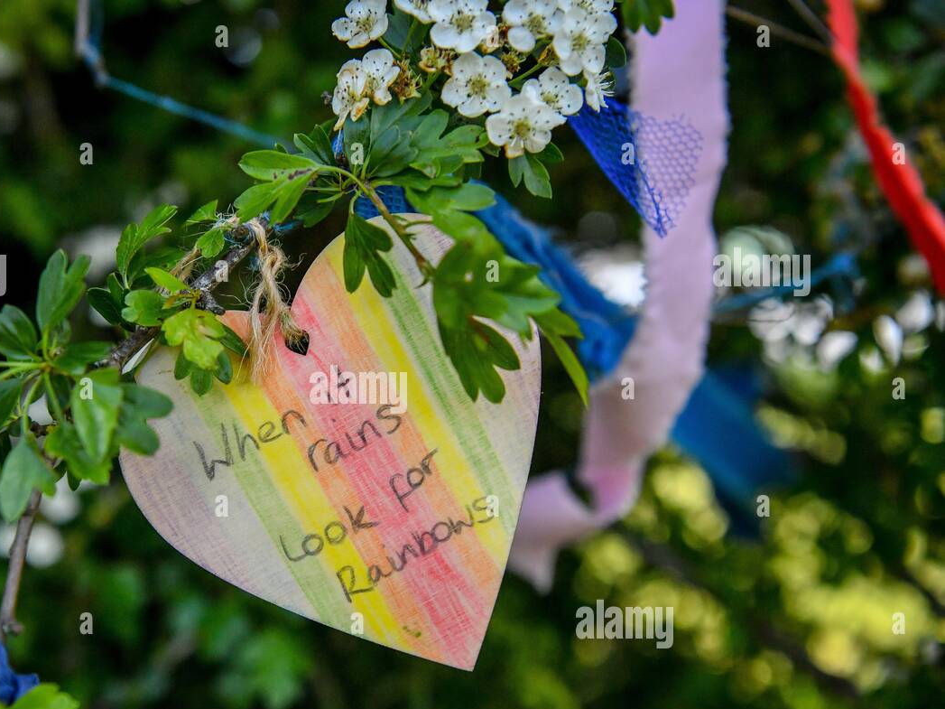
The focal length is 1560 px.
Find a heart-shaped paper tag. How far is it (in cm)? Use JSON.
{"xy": [350, 467], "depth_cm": 33.9}
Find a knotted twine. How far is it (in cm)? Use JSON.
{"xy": [268, 304], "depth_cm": 33.3}
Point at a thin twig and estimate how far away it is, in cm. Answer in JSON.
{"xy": [202, 302], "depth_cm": 32.4}
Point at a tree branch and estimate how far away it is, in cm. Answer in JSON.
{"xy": [16, 570], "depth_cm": 31.7}
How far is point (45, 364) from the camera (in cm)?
31.0
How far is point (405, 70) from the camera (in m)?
0.325
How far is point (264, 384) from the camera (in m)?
0.336
